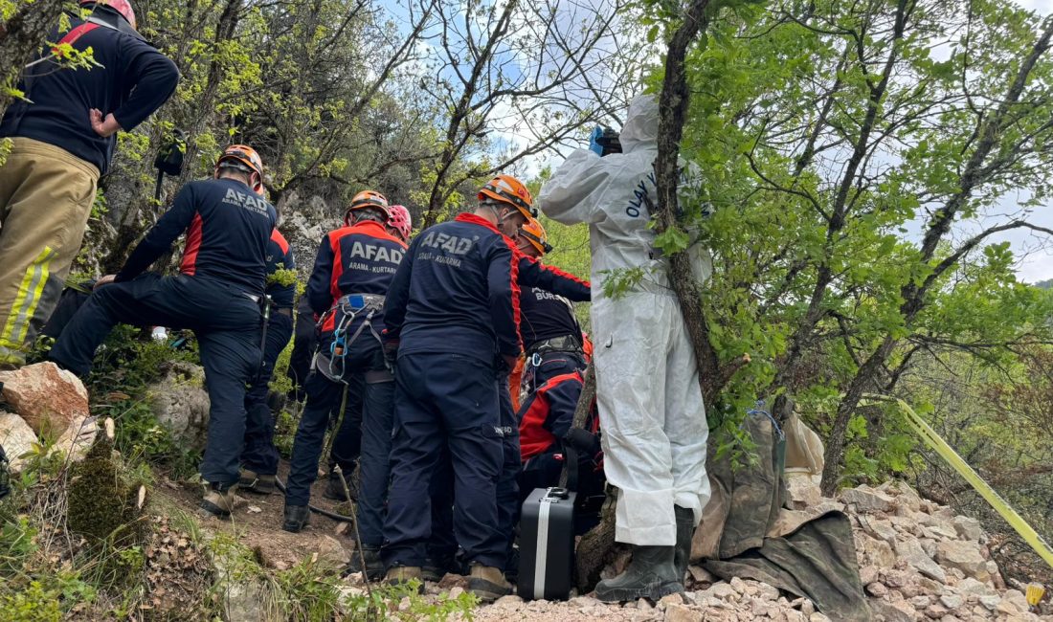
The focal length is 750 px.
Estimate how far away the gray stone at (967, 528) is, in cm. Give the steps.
Edges: (953, 527), (982, 527)
True size ~ 20.7 cm
Apparent size = 982 - 953 = 29 px
Depth = focal length * true size / apparent size = 750 * 20.7 / 29 = 535.3 cm
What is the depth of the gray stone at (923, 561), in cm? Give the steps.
Edges: (898, 541), (945, 582)
True size ~ 38.6 cm
Apparent size = sqrt((945 - 898)**2 + (582 - 541)**2) = 62 px
Depth = focal length * true size / apparent size = 750 * 38.6 / 62 = 466.9 cm
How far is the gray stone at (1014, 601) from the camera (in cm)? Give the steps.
Edges: (994, 608), (1028, 608)
True size ~ 19.4 cm
Apparent size = 1028 - 994 = 34 px
Depth = focal length * true size / apparent size = 750 * 19.4 / 34 = 427.9 cm
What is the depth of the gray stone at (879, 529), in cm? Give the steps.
Edges: (856, 518), (897, 533)
True size ~ 27.8 cm
Apparent size = sqrt((897 - 856)**2 + (533 - 518)**2) = 44 px
Depth = focal length * true size / apparent size = 750 * 27.8 / 44 = 473.9 cm
